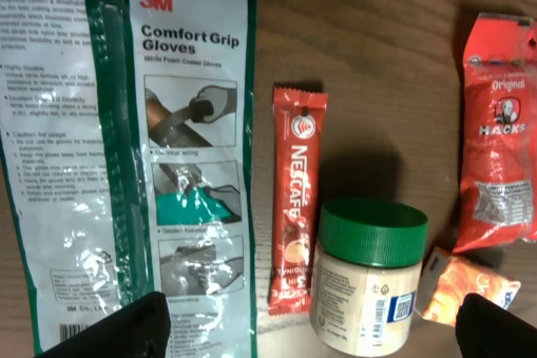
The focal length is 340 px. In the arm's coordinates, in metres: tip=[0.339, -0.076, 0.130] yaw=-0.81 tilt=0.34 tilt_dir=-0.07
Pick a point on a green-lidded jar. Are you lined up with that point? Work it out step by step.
Green-lidded jar: pixel (372, 232)
Spot straight below the gripper: (256, 194)
Offset right in the image ≈ 0.055 m
Offset up in the image ≈ -0.009 m
Image right, in the arm's axes = (cos(yaw), sin(yaw)) = (cos(-0.81), sin(-0.81)) = (0.689, -0.724)
Image up, in the arm's axes = (-sin(yaw), cos(yaw)) = (0.724, 0.689)
Move = offset right × image right + offset up × image up = 0.055 × (0.689, -0.724) + (-0.009) × (0.724, 0.689) = (0.031, -0.046) m
New position = tip + move = (0.339, -0.076) + (0.031, -0.046) = (0.370, -0.122) m
Length of the move = √(0.031² + (-0.046)²) = 0.055 m
Lined up (within 0.02 m)? 0.055 ≥ 0.02, so no
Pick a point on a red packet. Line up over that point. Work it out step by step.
Red packet: pixel (300, 107)
Spot straight below the gripper: (256, 194)
Offset right in the image ≈ 0.027 m
Offset up in the image ≈ 0.056 m
Image right, in the arm's axes = (cos(yaw), sin(yaw)) = (cos(-0.81), sin(-0.81)) = (0.689, -0.724)
Image up, in the arm's axes = (-sin(yaw), cos(yaw)) = (0.724, 0.689)
Move = offset right × image right + offset up × image up = 0.027 × (0.689, -0.724) + 0.056 × (0.724, 0.689) = (0.059, 0.019) m
New position = tip + move = (0.339, -0.076) + (0.059, 0.019) = (0.398, -0.057) m
Length of the move = √(0.059² + 0.019²) = 0.062 m
Lined up to begin with (within 0.02 m)? 0.062 ≥ 0.02, so no
